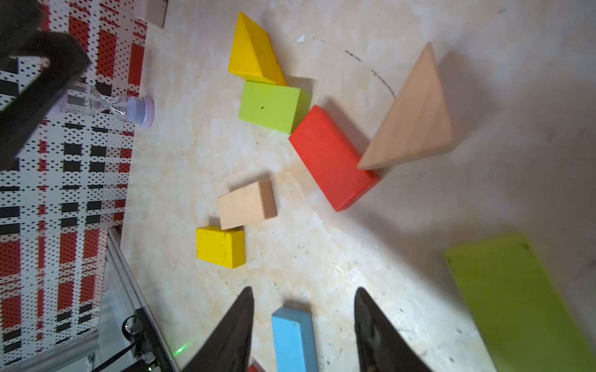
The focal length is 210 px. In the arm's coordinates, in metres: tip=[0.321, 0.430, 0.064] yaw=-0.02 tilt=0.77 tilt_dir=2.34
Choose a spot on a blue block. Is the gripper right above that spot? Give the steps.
Blue block: at (293, 338)
Where the gripper would land: (346, 268)
Error right in the image: about -0.035 m
Error up in the image: about -0.049 m
Image right, in the arm's axes = (cos(yaw), sin(yaw)) = (cos(-0.02), sin(-0.02)) = (1.000, -0.020)
Image up, in the arm's axes = (-sin(yaw), cos(yaw)) = (0.020, 1.000)
Move = error right * image right + error up * image up = -0.035 * (1.000, -0.020) + (-0.049) * (0.020, 1.000) = (-0.036, -0.048) m
New position = tip + move = (0.321, 0.430) + (-0.036, -0.048) = (0.285, 0.382) m
Length of the move = sqrt((-0.036)^2 + (-0.048)^2) = 0.060 m
Lined up (within 0.02 m)? 0.060 >= 0.02, so no
